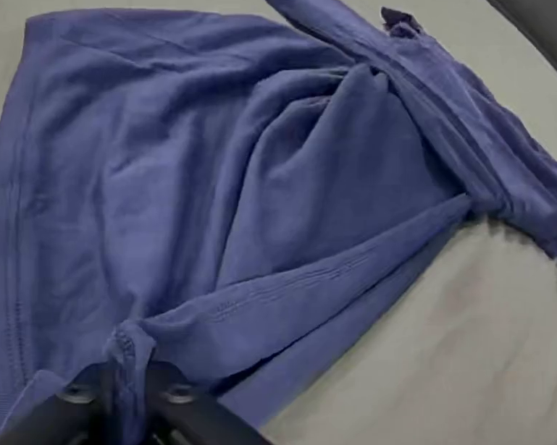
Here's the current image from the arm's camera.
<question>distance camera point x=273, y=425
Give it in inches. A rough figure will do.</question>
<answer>roughly 6 in</answer>
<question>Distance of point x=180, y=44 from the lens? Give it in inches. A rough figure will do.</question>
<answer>roughly 10 in</answer>
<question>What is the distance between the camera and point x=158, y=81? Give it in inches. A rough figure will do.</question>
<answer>roughly 9 in</answer>
